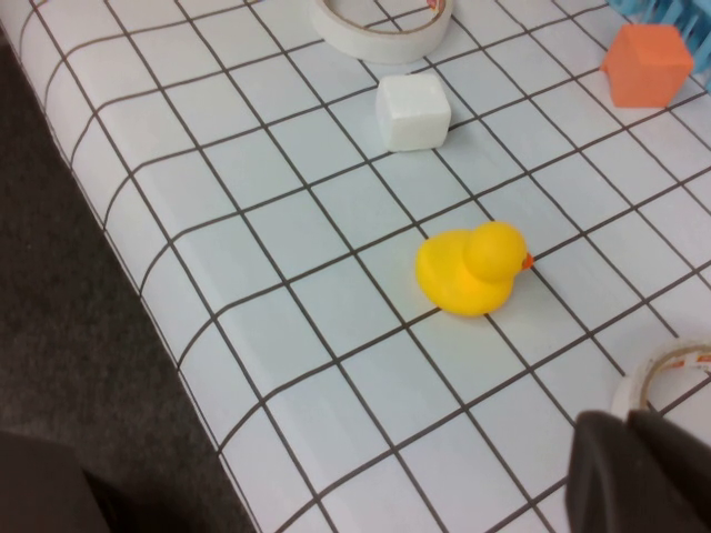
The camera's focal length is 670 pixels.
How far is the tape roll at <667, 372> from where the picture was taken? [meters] Estimated at 0.333 m.
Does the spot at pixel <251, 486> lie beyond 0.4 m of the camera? no
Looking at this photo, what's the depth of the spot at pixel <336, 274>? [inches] Depth: 13.7 in.
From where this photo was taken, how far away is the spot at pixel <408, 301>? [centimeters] Around 34.4 cm.
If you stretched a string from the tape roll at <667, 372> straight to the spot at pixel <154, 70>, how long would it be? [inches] About 12.9 in, straight-line.
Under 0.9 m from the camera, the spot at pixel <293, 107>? yes
